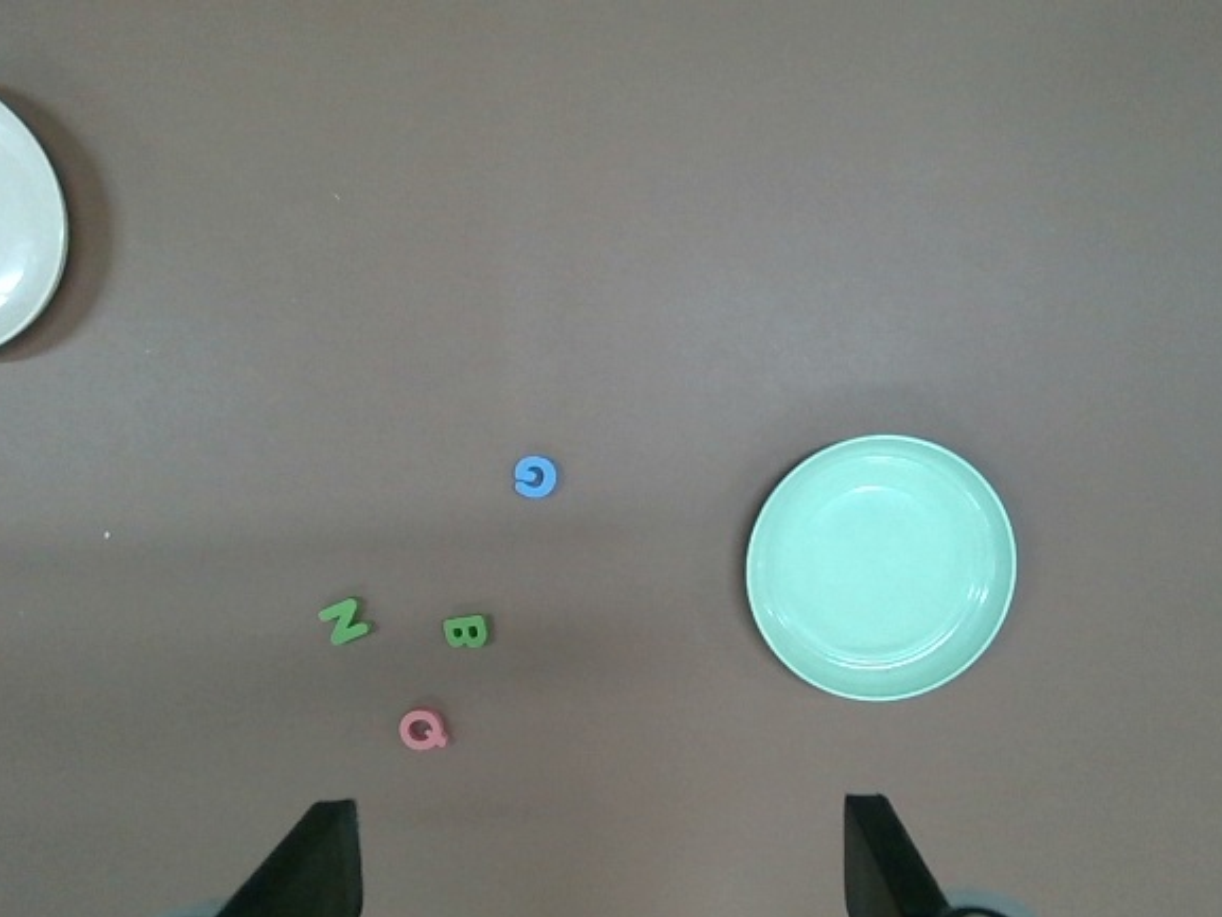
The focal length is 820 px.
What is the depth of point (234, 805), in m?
0.65
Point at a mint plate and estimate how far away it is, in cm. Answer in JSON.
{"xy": [879, 567], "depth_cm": 61.9}
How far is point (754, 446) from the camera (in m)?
0.61
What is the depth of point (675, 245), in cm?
59.6
